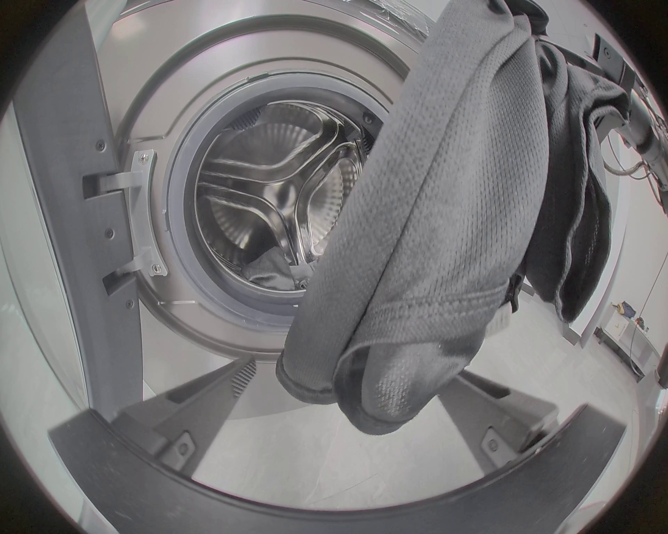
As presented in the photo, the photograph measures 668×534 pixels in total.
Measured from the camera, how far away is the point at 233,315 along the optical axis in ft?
0.694

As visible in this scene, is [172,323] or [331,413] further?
[331,413]

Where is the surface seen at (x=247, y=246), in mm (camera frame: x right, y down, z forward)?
(-238, -57, 474)

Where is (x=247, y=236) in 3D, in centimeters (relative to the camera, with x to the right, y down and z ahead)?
(-23.3, -8.2, 46.1)

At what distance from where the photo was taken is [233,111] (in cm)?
12.2

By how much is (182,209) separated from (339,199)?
44.6cm

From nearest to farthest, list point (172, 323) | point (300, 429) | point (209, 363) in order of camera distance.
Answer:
point (172, 323)
point (209, 363)
point (300, 429)

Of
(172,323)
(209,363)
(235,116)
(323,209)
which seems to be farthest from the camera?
(323,209)

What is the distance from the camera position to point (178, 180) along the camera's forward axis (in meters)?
0.125

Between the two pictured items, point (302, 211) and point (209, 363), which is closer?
point (209, 363)

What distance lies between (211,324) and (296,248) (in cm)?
33.7

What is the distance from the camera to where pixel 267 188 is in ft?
1.328

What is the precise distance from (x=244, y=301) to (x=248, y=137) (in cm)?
38.7

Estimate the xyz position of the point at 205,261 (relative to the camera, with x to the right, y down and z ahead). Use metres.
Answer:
(-0.163, -0.007, 0.202)

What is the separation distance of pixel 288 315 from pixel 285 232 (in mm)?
277

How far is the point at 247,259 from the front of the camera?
48.9cm

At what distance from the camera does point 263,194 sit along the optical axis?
16.08 inches

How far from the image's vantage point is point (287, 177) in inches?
16.11

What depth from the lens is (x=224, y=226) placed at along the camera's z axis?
0.425 m

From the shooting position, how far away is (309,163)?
0.421 m

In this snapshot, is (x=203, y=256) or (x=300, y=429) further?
(x=300, y=429)

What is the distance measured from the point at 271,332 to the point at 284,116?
0.483 metres

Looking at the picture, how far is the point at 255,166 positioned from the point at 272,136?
89 millimetres
